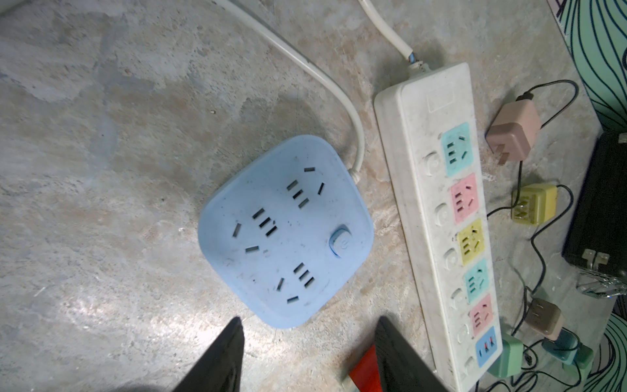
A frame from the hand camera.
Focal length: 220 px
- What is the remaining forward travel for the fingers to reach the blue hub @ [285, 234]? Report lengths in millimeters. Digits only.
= 46
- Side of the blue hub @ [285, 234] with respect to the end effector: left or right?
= left
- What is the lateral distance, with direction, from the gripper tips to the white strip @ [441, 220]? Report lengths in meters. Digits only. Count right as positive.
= 0.11
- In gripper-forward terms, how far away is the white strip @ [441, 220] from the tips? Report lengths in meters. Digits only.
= 0.10
